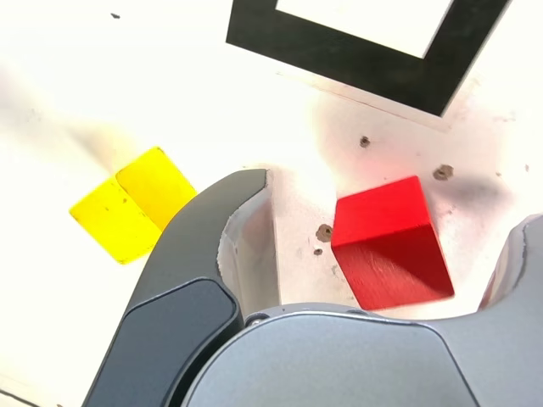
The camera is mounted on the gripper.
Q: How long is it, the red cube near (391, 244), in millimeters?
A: Best guess, 54 millimeters.
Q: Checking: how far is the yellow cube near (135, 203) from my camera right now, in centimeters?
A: It's 15.0 centimeters away.
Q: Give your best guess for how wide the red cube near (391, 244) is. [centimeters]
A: That'd be about 3.8 centimeters.
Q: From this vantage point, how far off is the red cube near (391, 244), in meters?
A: Close to 0.128 meters.
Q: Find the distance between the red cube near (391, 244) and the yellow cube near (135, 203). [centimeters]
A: I'd say 11.2 centimeters.
